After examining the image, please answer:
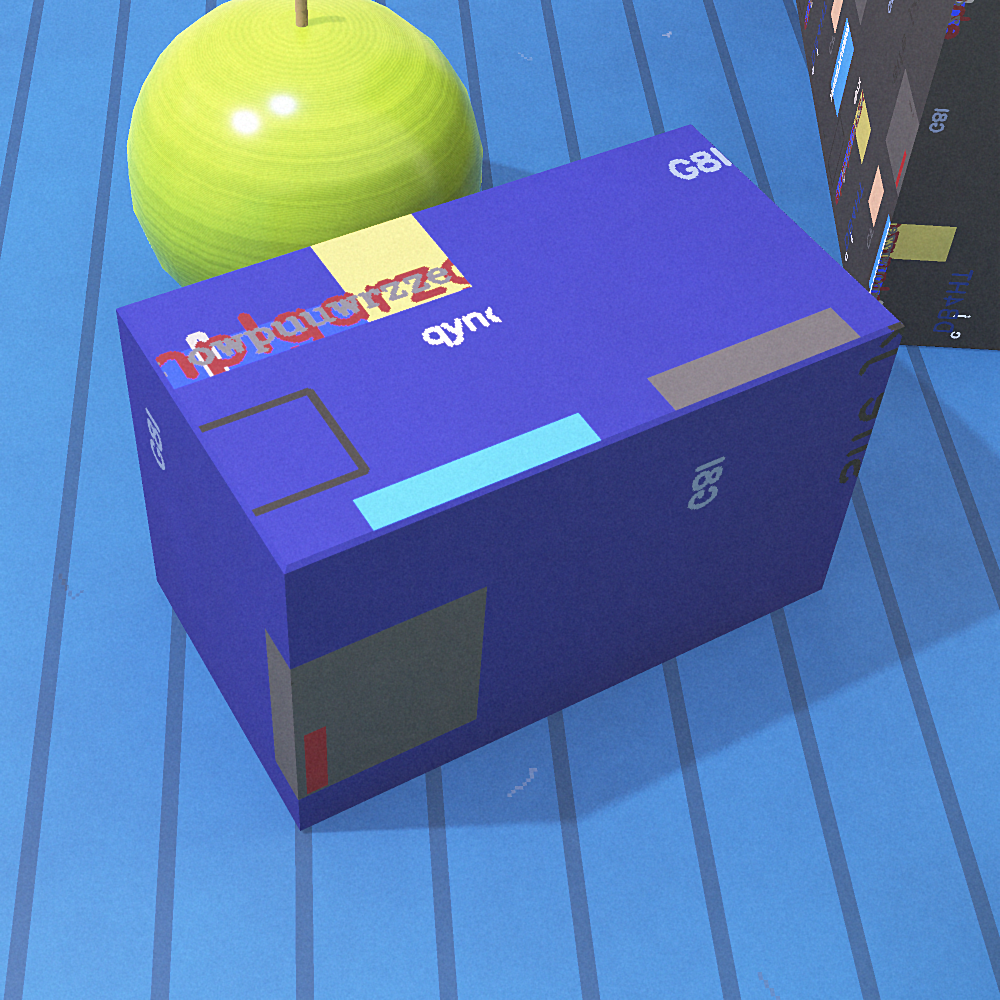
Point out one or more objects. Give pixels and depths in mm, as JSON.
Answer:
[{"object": "box", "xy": [497, 455], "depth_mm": 259}]

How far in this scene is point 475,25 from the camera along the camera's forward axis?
46.8 cm

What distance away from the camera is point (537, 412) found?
26.5 centimetres

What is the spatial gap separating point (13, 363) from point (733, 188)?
0.538 feet

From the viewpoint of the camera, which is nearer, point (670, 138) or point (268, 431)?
point (268, 431)

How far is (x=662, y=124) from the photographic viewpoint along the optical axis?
1.449 ft

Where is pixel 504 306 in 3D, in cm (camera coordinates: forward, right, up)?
(28.2, 0.1, 3.2)

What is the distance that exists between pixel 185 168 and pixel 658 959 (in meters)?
0.176

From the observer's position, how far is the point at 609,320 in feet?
0.921

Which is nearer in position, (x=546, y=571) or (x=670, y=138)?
(x=546, y=571)

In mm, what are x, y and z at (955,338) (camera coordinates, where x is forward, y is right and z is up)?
(386, 105, 37)

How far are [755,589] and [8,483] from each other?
0.153 metres

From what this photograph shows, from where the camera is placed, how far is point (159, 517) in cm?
30.6

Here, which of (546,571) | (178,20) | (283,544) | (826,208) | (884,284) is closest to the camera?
(283,544)

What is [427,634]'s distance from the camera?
273 millimetres

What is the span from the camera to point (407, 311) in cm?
27.9

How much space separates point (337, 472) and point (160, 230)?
11.4 centimetres

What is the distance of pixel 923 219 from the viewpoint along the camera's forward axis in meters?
0.361
